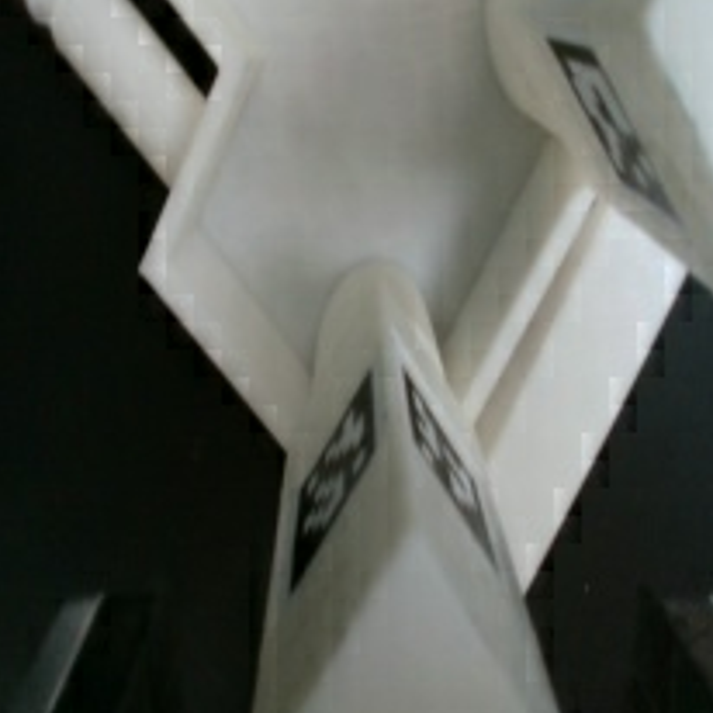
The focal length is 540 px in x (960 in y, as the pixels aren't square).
<question>Does point (569, 687) sit beyond the 30cm mark from the camera? Yes or no?</question>
<answer>no</answer>
<question>Give me the range from the camera to point (95, 406). [cm] No need to be exact. Just the number.</question>
<answer>16</answer>
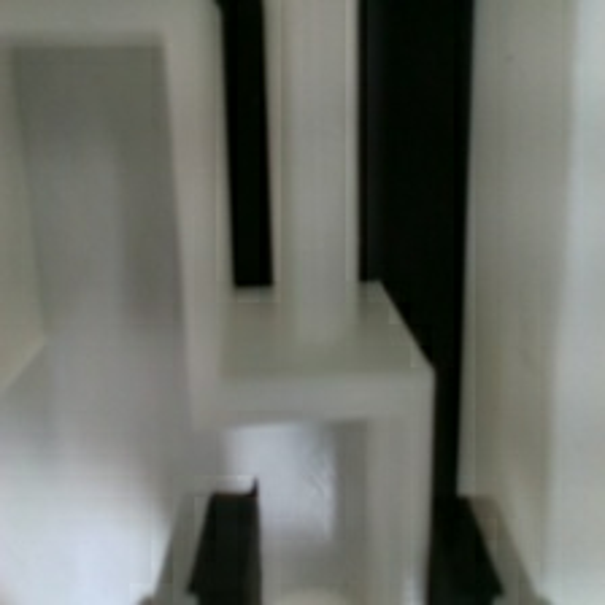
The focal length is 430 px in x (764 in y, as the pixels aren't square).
<question>Does point (444, 166) sit beyond the 4cm mark from the camera? Yes or no?</question>
<answer>yes</answer>
<question>Give me the range from the camera to point (166, 482). [cm] No need to be exact. Just the number.</question>
<answer>9</answer>
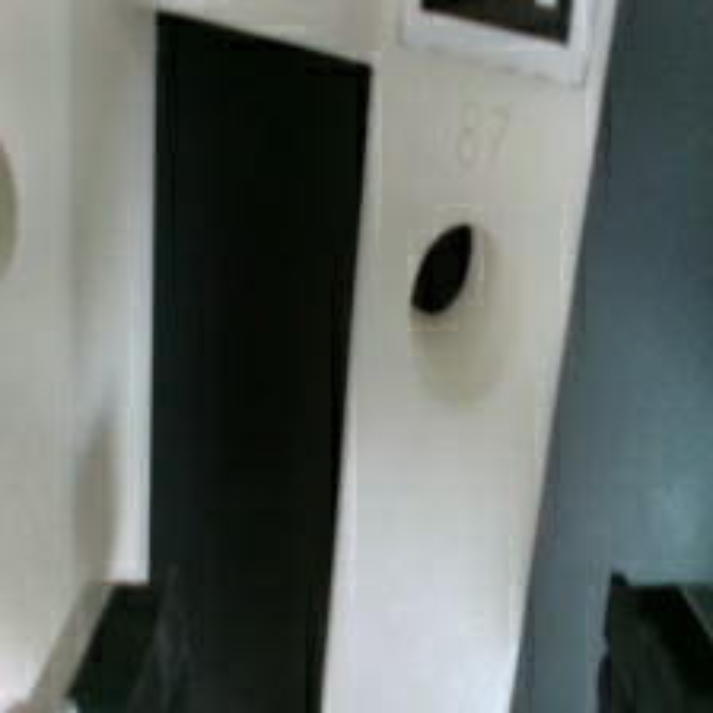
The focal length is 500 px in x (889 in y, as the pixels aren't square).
<question>Does point (393, 606) sit beyond the 4cm mark from the camera? Yes or no?</question>
<answer>yes</answer>
<question>Give me the range from the camera to point (90, 491). [cm] No need to be exact. Just the number.</question>
<answer>9</answer>
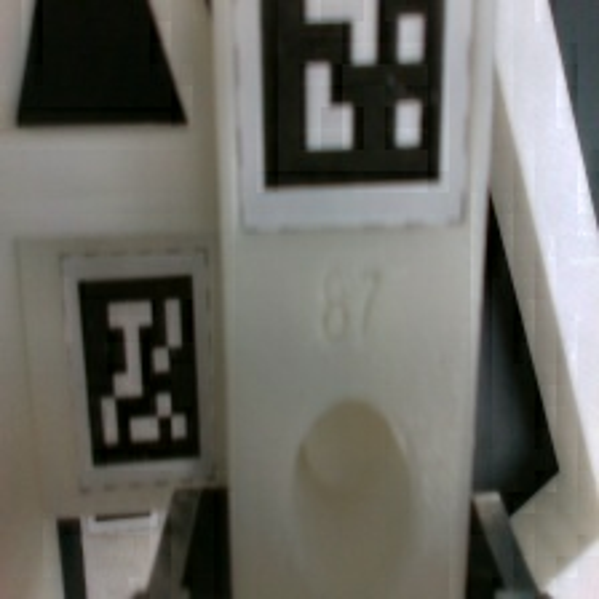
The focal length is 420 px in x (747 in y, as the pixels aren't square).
<question>Does point (533, 316) sit beyond the 8cm mark from the camera? Yes or no?</question>
<answer>yes</answer>
<question>Give me the range from the camera to point (504, 431). [cm] No need to be exact. Just the number.</question>
<answer>19</answer>
